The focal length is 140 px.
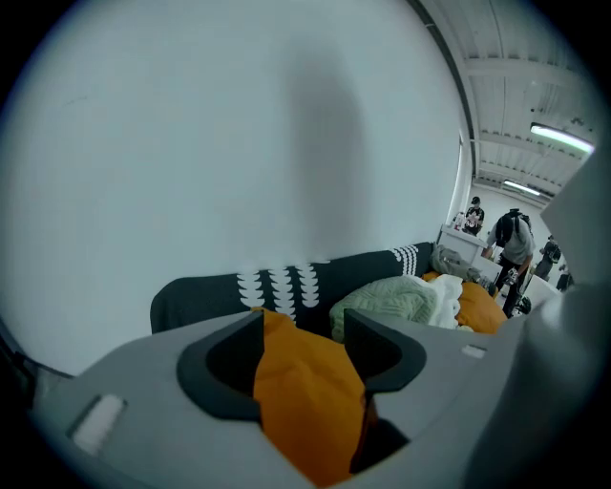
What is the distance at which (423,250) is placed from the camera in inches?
29.54

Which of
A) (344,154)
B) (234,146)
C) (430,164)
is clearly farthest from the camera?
(430,164)

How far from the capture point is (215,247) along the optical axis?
25.8 cm

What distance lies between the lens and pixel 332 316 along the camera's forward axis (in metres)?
0.309

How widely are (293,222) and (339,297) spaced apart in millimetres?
237

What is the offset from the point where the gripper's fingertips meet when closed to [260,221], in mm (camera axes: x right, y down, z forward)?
(-103, -98, 179)

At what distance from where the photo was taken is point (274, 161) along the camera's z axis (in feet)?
0.850

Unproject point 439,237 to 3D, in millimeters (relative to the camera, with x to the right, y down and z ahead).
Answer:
(1358, -52, 1148)

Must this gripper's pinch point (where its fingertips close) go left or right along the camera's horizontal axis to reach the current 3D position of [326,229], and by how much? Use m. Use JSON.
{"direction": "right", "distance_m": 0.049}

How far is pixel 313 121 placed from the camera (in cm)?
26.2

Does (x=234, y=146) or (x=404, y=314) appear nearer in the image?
(x=234, y=146)

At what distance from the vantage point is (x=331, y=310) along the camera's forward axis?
320 mm

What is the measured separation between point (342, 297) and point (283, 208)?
0.925 ft

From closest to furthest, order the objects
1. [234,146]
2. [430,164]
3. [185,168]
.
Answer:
[185,168] < [234,146] < [430,164]

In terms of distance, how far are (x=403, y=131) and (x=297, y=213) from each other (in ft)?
1.803

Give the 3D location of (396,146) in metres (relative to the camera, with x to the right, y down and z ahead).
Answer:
(0.335, -0.355, 0.420)

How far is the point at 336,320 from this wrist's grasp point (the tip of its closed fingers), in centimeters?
23.0

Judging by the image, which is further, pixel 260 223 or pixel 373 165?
pixel 373 165

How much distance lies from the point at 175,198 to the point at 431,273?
3.944 ft

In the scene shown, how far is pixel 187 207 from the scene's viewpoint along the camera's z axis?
20.7 centimetres

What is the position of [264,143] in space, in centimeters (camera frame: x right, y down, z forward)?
(-7.8, -18.8, 23.6)

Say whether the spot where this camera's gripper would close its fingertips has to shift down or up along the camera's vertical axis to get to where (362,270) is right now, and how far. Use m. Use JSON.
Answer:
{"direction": "down", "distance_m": 0.038}

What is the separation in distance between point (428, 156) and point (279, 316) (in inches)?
38.89

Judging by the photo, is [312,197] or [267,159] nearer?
[267,159]

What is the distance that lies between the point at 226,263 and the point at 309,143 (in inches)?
12.41

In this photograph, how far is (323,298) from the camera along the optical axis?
35.3 centimetres

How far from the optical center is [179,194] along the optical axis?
0.629 ft
